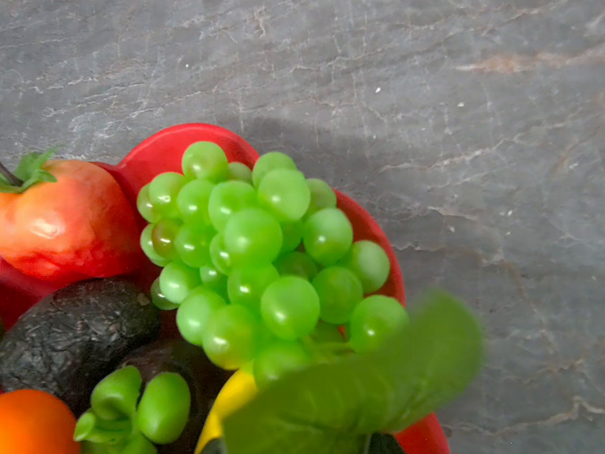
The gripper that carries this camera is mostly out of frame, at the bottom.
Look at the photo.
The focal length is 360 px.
How far left/right must the TCP travel to sit in line with the scalloped red plastic fruit bowl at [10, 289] (millimetres)? Answer in JSON. Use signs: + is right.
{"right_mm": -156}
How far left/right must the TCP travel to sit in line with the avocado at [71, 340] (millimetres)? Answer in JSON. Positive means right.
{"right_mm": -103}
How far should the end effector advance along its axis to be level with the avocado at [71, 340] (millimetres)? Answer in JSON.
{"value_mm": 69}
Please estimate how far the scalloped red plastic fruit bowl lies ahead of the gripper tips along its pointing axis. Report lengths in millimetres. Answer in JSON.
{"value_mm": 106}
